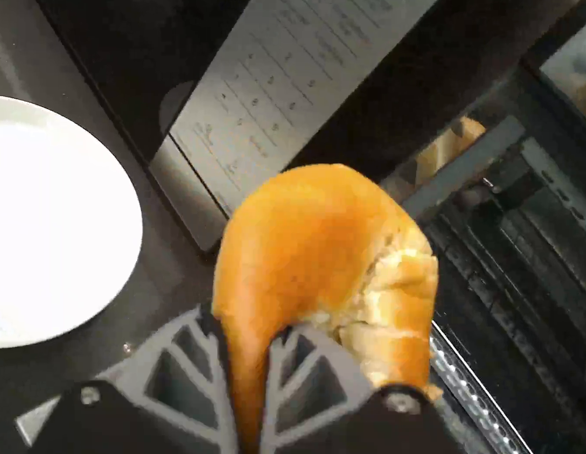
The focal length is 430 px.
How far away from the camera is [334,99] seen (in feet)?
0.718

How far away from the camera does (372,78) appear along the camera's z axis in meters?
0.207

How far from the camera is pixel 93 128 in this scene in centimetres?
33.2

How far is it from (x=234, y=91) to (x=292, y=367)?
0.198 m

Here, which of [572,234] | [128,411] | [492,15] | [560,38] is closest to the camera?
[128,411]

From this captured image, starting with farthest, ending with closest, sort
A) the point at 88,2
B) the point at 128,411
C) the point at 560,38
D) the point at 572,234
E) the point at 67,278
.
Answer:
1. the point at 572,234
2. the point at 88,2
3. the point at 67,278
4. the point at 560,38
5. the point at 128,411

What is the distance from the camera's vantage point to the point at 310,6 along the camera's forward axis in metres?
0.211

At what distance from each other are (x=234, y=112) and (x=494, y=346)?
1.103ft

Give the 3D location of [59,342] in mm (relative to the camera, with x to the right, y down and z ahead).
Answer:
(-133, 69, 230)

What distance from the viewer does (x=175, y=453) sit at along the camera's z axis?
0.064 m

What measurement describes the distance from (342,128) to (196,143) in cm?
11.0

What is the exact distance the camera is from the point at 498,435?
1.060 ft

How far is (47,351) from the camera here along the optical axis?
22.3 centimetres

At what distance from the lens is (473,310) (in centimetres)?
42.9

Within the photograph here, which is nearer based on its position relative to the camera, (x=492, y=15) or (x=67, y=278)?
(x=492, y=15)

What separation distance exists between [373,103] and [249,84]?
76mm

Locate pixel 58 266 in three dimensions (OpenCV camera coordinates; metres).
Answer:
(-0.144, 0.026, 0.245)

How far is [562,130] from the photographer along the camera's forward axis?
18.7 cm

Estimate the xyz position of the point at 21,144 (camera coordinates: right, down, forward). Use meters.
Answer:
(-0.193, -0.057, 0.273)

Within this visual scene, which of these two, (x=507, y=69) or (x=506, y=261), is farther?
(x=506, y=261)

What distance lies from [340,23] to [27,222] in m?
0.223

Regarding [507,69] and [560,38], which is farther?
[507,69]

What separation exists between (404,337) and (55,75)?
36.1cm
